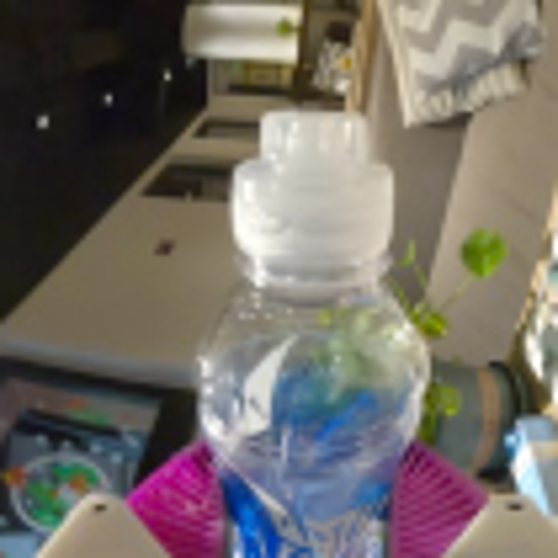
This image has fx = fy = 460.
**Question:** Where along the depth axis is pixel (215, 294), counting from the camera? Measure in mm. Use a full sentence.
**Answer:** Relative to the camera, pixel (215, 294) sits at a depth of 2515mm.

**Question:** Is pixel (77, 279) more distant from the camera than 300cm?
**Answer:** no

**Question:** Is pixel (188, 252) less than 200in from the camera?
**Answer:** yes

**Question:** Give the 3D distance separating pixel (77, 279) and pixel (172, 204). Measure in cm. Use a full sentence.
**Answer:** A string stretched from pixel (77, 279) to pixel (172, 204) would measure 131.7cm.

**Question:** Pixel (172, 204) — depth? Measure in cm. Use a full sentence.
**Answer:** Looking through the camera, pixel (172, 204) is about 367.1cm away.

